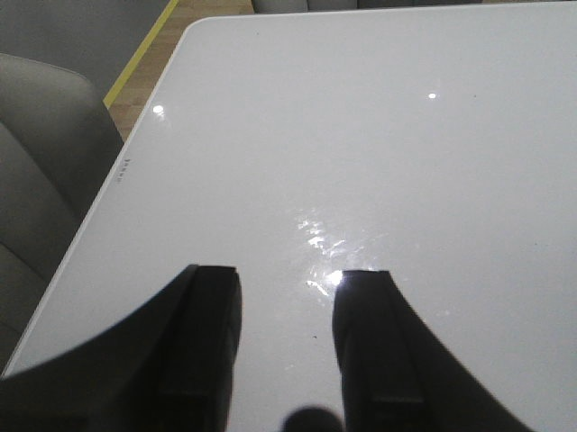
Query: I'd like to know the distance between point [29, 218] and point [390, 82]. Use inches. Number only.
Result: 23.5
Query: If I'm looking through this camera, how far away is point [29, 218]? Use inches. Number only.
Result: 27.8
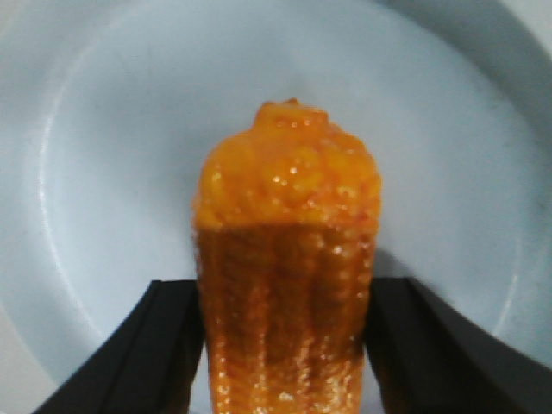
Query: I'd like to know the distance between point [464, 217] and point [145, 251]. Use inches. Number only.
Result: 3.9
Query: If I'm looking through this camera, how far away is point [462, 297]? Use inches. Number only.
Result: 4.9
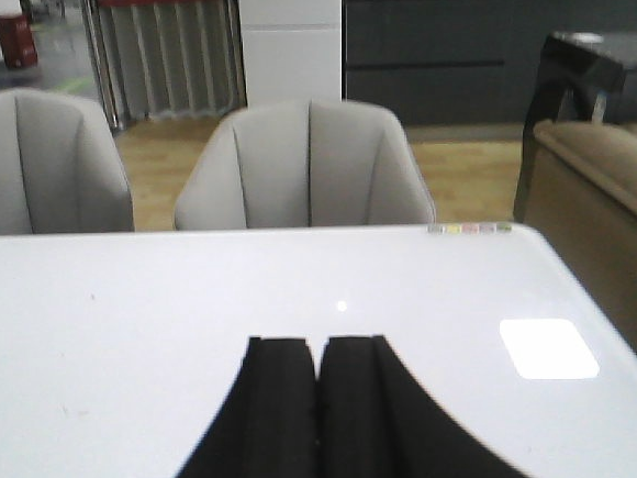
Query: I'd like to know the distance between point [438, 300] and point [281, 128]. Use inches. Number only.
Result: 19.3
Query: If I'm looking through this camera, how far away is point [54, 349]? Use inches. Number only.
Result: 25.9
